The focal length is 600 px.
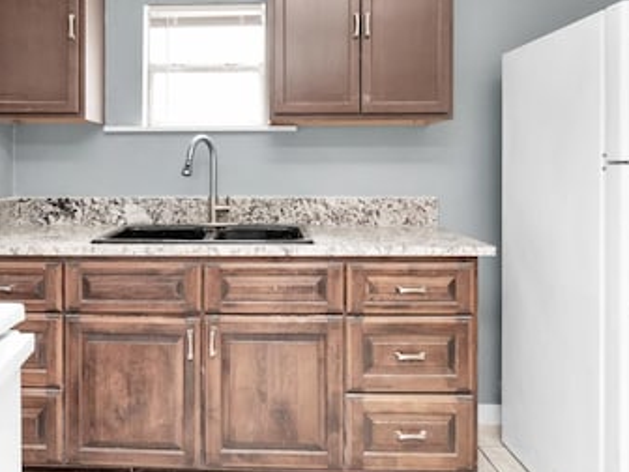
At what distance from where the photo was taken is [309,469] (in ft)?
7.52

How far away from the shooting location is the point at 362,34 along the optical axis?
8.01 feet

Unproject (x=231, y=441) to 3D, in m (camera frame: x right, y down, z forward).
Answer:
(-0.32, 0.74, 2.26)

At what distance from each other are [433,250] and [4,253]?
155cm

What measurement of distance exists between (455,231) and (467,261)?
65 cm

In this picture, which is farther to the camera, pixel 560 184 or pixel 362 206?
pixel 362 206

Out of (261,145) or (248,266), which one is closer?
(248,266)

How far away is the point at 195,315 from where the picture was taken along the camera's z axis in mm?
2190

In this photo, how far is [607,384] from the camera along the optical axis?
2037mm

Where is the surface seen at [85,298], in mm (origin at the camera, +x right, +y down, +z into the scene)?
(-846, 229, 2142)

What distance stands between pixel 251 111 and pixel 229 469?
1.57 m

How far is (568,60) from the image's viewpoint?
2.14 metres

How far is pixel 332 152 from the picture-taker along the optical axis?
283 cm

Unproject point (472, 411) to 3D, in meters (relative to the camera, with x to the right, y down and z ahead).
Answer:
(0.55, 0.62, 2.32)

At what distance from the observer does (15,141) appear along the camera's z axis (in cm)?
269

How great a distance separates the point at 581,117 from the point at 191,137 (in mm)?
1623

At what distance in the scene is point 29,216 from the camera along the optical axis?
107 inches

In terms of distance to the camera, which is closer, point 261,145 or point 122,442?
point 122,442

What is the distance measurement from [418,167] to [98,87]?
5.04ft

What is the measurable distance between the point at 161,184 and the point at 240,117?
0.50 m

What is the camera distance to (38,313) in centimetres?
212
